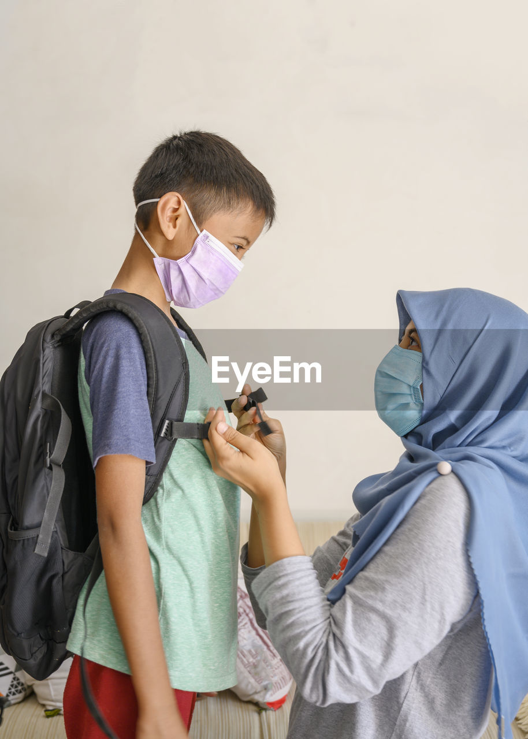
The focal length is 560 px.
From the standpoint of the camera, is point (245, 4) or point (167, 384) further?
point (245, 4)

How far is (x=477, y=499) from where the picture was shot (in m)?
0.76

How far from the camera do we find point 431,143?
205 cm

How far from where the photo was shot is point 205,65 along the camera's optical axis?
6.47 ft

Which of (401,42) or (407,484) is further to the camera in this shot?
(401,42)

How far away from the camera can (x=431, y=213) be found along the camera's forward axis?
2068 millimetres

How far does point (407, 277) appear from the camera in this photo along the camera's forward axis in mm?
2082

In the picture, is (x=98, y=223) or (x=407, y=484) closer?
(x=407, y=484)

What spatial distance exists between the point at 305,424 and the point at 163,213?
1306mm

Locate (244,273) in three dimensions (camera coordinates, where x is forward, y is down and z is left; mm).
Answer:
(2031, -351, 71)

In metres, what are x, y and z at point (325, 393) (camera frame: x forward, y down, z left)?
(2.12, 0.09, -0.23)

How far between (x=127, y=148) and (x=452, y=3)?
1.27m

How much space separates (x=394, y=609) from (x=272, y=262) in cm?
149

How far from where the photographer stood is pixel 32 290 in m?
1.99

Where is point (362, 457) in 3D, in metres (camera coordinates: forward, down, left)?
(2.14, 0.34, -0.38)

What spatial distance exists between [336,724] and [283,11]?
2.14 meters

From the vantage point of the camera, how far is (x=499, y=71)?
2031 millimetres

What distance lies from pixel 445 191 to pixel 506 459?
4.82 feet

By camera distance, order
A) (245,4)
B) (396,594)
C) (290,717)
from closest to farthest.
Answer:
1. (396,594)
2. (290,717)
3. (245,4)

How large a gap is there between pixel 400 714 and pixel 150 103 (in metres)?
1.95

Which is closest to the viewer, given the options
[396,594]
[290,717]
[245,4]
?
[396,594]

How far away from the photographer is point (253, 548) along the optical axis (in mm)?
1088

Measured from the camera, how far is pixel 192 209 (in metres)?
0.95
